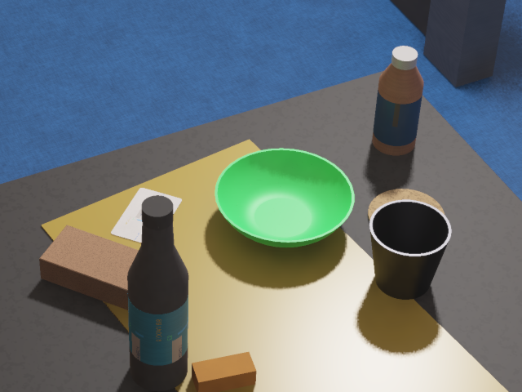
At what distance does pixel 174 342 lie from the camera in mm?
1495

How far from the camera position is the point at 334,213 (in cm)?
172.4

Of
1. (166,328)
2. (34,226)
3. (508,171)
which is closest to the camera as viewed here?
(166,328)

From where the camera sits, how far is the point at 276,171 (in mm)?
1769

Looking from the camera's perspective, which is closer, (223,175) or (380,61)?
(223,175)

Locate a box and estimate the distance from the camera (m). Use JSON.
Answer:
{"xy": [89, 265], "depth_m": 1.623}

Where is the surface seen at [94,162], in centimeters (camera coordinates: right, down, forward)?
(-20.1, -4.1, 180.1)

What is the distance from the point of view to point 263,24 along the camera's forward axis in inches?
123.65

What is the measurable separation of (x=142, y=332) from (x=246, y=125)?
1.484 feet

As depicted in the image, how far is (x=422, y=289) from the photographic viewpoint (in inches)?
64.64

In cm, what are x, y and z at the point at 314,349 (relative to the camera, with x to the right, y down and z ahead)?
(5.7, 16.2, 158.9)

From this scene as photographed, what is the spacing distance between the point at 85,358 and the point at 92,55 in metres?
1.544

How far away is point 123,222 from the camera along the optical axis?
172.0 cm

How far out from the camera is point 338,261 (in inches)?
66.47

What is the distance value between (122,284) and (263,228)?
0.648 ft

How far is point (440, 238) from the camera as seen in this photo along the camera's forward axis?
1639 mm

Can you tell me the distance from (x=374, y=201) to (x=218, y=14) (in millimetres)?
1468

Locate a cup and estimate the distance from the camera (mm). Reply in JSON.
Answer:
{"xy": [408, 237], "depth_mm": 1673}

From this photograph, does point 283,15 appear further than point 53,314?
Yes
